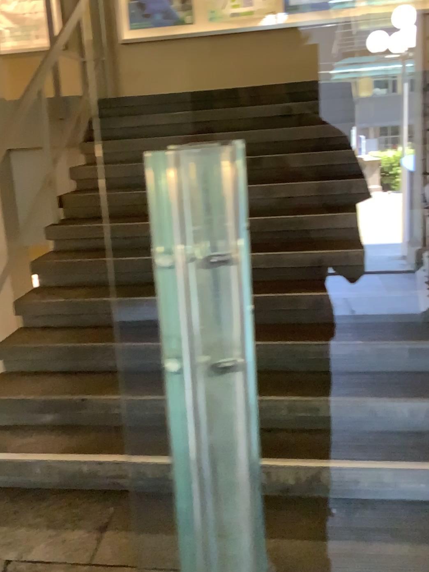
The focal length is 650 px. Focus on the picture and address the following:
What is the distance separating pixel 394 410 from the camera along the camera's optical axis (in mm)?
2942

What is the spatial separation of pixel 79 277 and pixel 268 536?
193cm

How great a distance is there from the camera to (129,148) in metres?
4.62

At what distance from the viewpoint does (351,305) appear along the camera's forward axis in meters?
3.39

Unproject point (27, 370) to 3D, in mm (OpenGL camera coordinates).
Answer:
(-983, -445, -3419)

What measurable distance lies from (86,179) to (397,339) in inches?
94.6

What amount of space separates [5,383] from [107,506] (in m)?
0.92

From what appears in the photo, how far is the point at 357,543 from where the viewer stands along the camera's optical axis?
246cm

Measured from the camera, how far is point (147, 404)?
3.03 metres

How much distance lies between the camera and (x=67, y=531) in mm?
2625

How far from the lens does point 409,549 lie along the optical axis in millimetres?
2423

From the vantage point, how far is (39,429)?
317 centimetres

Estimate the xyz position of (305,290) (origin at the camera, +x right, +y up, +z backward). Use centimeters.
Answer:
(23, -1, -171)

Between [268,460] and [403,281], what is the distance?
51.1 inches

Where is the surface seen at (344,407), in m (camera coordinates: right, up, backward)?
(0.58, -0.54, -2.96)

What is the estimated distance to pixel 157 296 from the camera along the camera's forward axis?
1.21 meters

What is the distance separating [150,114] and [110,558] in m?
3.33
